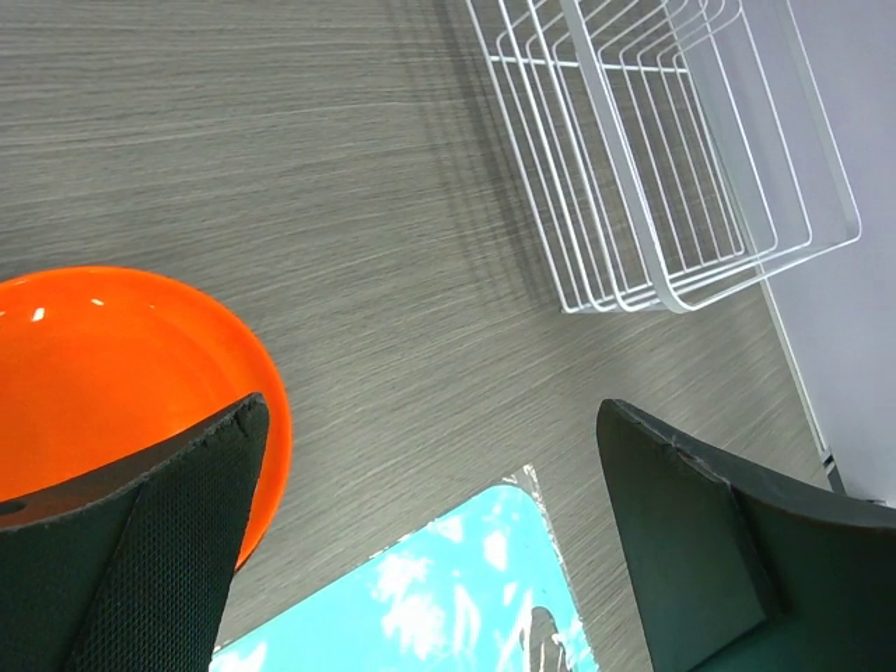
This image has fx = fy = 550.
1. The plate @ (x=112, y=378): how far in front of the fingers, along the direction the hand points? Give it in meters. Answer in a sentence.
The forward offset of the plate @ (x=112, y=378) from the gripper's fingertips along the tool axis is 0.06 meters.
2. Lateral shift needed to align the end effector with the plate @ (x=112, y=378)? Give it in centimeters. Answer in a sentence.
Relative to the jaws, the side-to-side position of the plate @ (x=112, y=378) is 14 centimeters left.
